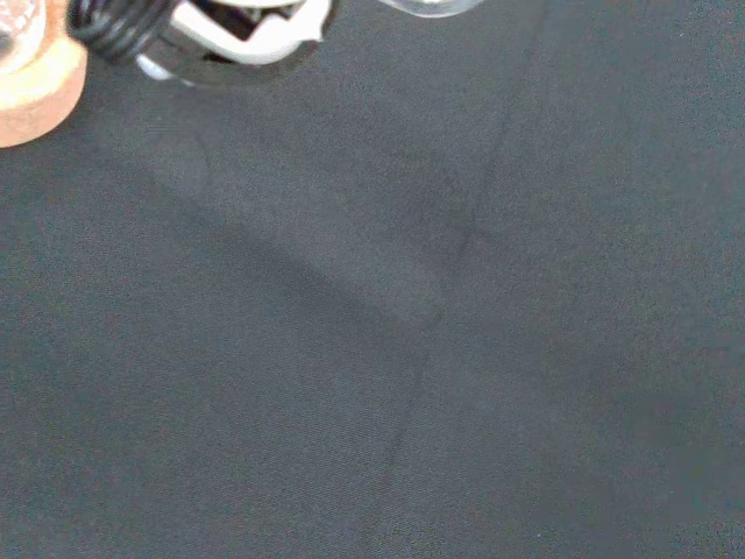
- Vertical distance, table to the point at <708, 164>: 0 millimetres.
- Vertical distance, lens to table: 278 millimetres.
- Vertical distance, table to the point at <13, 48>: 27 millimetres.
